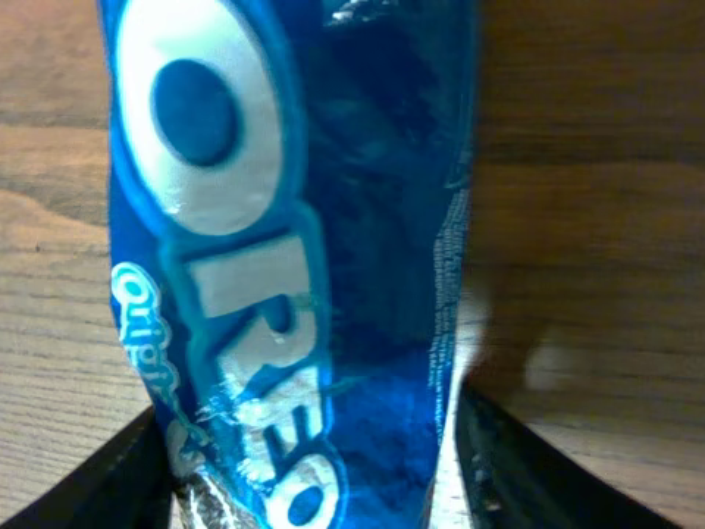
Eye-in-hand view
The z-distance from the camera to pixel column 171, row 202 is 67mm.
Along the camera's viewing axis, the Oreo pack at column 294, row 250 is 70mm out.
The straight-line distance between the Oreo pack at column 294, row 250 and pixel column 278, row 397 is 26mm.
Pixel column 52, row 113 is at a depth of 90mm.
The range from the camera to pixel column 109, row 468 is 66mm.
The camera is separated from pixel column 342, row 503 by 86mm.
Subtracting the depth of pixel column 278, row 397 from that of pixel column 47, row 243 gives 24mm.
Relative to the camera, pixel column 657, row 322 sits at a depth of 84mm.
